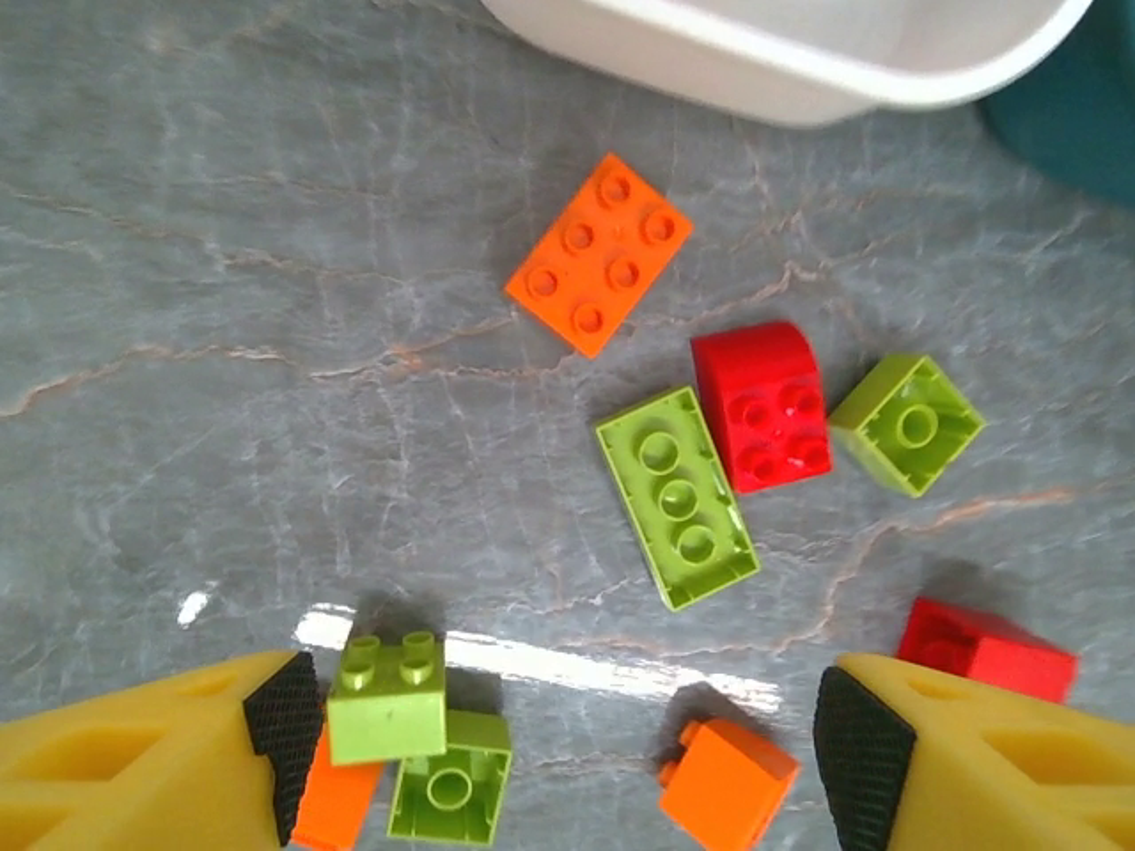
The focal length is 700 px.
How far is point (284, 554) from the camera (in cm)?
20.9
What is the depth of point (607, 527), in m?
0.223
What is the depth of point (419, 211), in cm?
20.2
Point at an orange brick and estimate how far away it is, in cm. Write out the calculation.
Pixel: (727, 780)
Endpoints: (680, 761), (774, 817)
Apparent size = sqrt((774 - 680)^2 + (817 - 761)^2) = 109 px
Real size ≈ 3.2 cm
Distance from the camera = focal length * real size / apparent size = 700 * 3.2 / 109 = 20.6 cm
